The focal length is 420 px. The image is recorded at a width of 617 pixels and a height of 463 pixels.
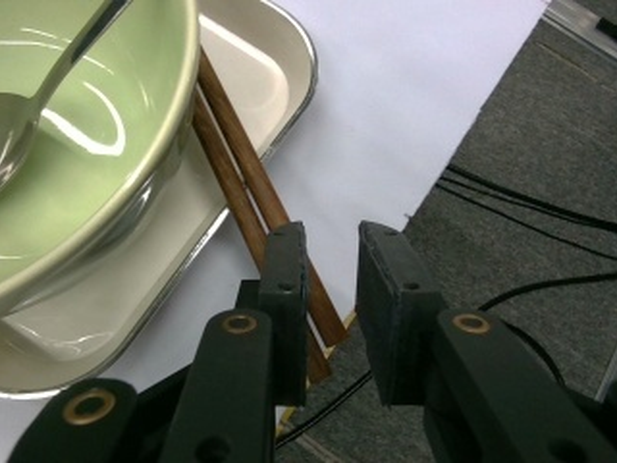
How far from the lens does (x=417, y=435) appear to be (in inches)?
29.13

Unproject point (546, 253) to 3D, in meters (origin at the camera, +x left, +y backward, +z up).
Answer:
(-0.481, -0.857, -0.045)

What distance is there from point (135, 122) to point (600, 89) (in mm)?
1147

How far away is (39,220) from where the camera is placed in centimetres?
12.6

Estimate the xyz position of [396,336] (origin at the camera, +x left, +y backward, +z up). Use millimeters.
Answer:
(-16, -75, -19)

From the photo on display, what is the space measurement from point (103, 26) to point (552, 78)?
3.604ft

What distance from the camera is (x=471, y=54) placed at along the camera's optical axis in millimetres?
176

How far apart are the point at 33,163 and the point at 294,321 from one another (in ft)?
0.35

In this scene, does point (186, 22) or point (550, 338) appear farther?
point (550, 338)

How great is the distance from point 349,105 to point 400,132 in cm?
2.2

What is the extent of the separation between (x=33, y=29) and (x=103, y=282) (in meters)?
0.09

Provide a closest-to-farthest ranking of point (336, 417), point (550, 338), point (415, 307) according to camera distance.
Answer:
1. point (415, 307)
2. point (336, 417)
3. point (550, 338)

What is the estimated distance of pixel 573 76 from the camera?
0.97m

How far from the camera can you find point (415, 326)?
0.244 feet

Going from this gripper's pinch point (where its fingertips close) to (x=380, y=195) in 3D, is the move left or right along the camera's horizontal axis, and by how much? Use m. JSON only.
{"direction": "right", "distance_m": 0.021}

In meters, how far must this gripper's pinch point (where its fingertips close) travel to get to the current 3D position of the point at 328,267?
0.03

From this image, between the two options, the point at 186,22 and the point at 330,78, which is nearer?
the point at 186,22

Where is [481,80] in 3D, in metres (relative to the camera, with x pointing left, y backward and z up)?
(-0.071, -0.174, 0.062)

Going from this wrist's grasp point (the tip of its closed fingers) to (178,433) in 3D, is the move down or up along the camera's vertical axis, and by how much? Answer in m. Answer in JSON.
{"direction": "down", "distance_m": 0.017}

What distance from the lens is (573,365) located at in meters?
0.81

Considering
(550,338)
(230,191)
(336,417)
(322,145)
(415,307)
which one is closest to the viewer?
(415,307)

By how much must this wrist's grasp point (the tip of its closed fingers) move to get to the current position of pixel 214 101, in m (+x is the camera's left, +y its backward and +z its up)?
(0.032, -0.005, 0.043)

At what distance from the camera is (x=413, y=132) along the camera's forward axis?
16.4 centimetres

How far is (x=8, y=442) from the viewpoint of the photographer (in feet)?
0.39

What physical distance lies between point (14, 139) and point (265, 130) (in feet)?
0.26

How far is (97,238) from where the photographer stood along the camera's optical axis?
0.08m

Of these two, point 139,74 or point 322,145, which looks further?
point 322,145
